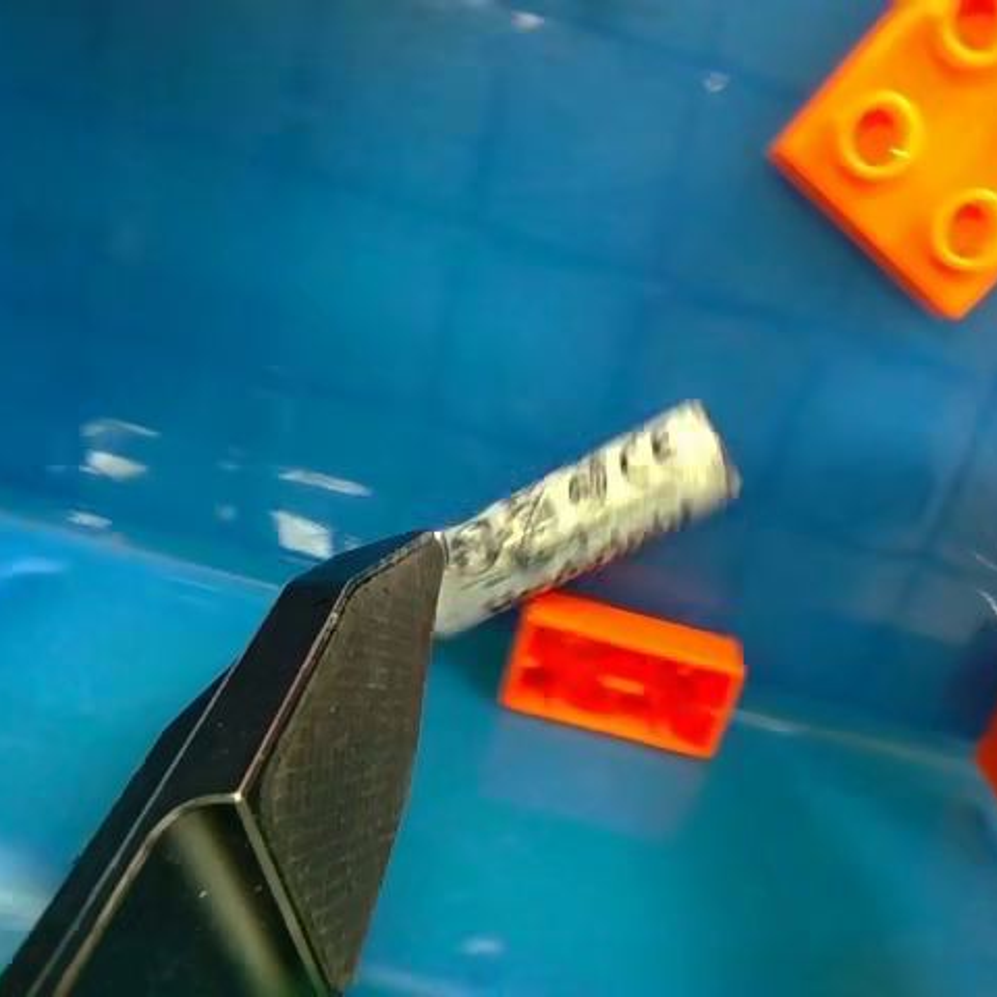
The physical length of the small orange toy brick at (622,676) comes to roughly 3 cm.
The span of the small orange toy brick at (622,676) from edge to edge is 2 cm.
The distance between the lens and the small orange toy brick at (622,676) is 12 cm.
